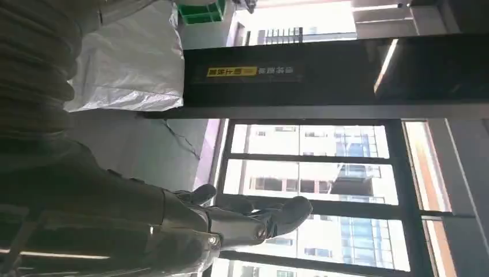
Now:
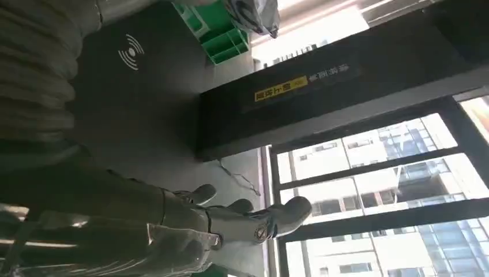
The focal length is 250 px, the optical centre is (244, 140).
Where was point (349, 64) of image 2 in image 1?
[293, 68]
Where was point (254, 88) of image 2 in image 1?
[209, 64]
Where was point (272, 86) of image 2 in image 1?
[225, 67]
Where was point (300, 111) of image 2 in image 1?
[241, 97]
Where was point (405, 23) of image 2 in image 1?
[350, 46]
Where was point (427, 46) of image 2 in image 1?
[357, 72]
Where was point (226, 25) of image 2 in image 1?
out of view
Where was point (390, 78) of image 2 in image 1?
[320, 90]
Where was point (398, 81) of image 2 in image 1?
[325, 95]
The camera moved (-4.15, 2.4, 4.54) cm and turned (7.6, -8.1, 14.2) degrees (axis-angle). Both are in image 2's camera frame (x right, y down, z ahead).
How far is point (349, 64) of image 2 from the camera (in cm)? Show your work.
Same point in image 1: (293, 68)
Lens distortion: small
With the camera's turn undone = (293, 68) rotated by (-7.6, 8.1, -14.2) degrees = (313, 87)
Parallax in x = 313 - 349 = -36 px
Pixels from centre = 313 - 244 = 69 px
Depth = (focal length * move right - pixels from centre * move ahead) / parallax = (250 * (-4.15) - 69 * 4.54) / (-36) = (-1037.5 - 313.26) / (-36) = -1350.76 / (-36) = 37.5 cm
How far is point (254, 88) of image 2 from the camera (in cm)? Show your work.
Same point in image 1: (209, 64)
Lens distortion: small
With the camera's turn undone = (209, 64) rotated by (-7.6, 8.1, -14.2) degrees = (232, 106)
Parallax in x = 232 - 254 = -22 px
Pixels from centre = 232 - 244 = -12 px
Depth = (focal length * move right - pixels from centre * move ahead) / parallax = (250 * (-4.15) - (-12) * 4.54) / (-22) = (-1037.5 - (-54.48)) / (-22) = -983.02 / (-22) = 44.7 cm
